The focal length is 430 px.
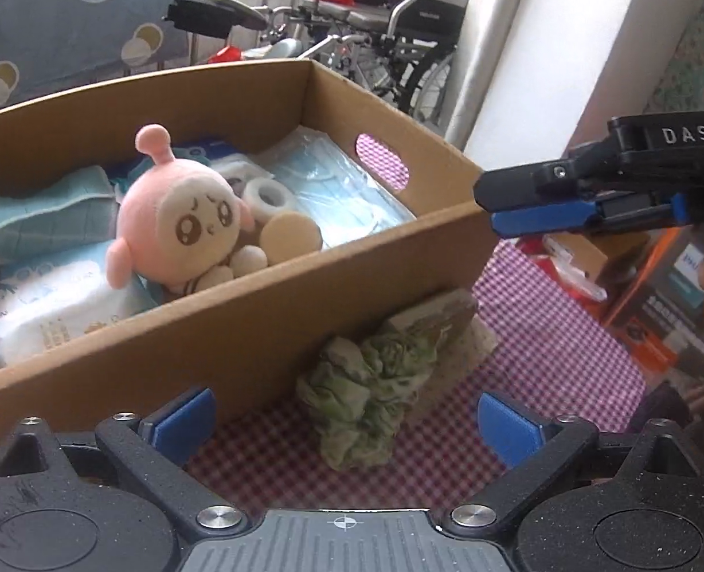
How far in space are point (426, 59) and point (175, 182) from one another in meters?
1.131

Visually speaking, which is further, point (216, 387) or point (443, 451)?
point (443, 451)

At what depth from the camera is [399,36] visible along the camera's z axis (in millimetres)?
1062

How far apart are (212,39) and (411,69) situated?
2.794 feet

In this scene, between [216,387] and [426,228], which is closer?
[216,387]

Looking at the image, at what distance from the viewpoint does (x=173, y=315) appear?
0.494 feet

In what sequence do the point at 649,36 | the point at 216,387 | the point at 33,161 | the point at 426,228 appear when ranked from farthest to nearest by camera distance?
the point at 649,36
the point at 33,161
the point at 426,228
the point at 216,387

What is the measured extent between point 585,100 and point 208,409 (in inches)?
38.72

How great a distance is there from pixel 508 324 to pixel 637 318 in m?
0.590

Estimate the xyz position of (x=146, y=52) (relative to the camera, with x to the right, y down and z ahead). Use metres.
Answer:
(-0.766, -0.879, 1.311)

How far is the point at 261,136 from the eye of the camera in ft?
1.410

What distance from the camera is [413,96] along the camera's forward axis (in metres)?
1.228

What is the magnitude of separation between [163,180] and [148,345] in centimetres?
14.4

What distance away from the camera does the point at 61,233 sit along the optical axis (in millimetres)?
261

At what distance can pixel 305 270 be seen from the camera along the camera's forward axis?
0.183 meters

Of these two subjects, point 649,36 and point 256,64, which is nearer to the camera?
point 256,64

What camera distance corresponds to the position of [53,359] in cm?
12.3

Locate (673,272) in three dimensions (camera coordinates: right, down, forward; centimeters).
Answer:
(60.3, -2.8, 64.4)

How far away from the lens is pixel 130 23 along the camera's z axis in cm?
118.6

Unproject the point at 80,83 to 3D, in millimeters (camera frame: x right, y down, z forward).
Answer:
(-997, -750, 1231)

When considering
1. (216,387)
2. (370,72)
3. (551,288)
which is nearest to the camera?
(216,387)

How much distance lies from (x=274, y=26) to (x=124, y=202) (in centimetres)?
127.9

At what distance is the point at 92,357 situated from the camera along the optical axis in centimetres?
13.3
